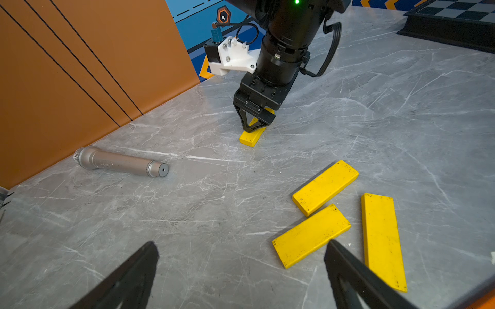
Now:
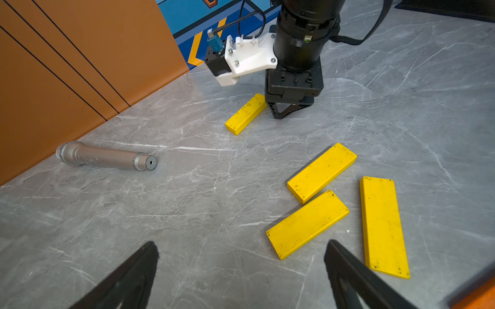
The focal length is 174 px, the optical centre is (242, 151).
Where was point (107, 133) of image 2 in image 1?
[121, 139]
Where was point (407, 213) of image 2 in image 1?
[405, 230]
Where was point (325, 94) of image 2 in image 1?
[329, 113]
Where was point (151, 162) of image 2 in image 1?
[163, 169]
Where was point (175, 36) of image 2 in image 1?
[188, 51]
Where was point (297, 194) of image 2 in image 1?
[302, 207]
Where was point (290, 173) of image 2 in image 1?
[295, 186]
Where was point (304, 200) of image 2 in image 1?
[308, 213]
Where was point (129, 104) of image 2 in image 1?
[142, 112]
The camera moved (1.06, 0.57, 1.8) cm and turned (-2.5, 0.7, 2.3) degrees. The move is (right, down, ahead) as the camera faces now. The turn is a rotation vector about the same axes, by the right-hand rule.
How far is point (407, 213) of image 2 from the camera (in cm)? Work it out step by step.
Match in image 1: (405, 230)
Lens distortion: small
Corrected for the turn = (405, 230) rotated by (2.5, -0.7, -2.3) degrees = (401, 214)
Shift in x = 401 - 407 = -6 px, too small to triangulate
Depth ~ 18.9 cm
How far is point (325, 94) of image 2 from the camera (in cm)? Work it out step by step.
Match in image 1: (329, 113)
Lens distortion: small
Corrected for the turn = (329, 113) rotated by (2.5, -0.7, -2.3) degrees = (326, 102)
Shift in y = 102 - 94 = 8 px, too small to triangulate
Depth ~ 31.1 cm
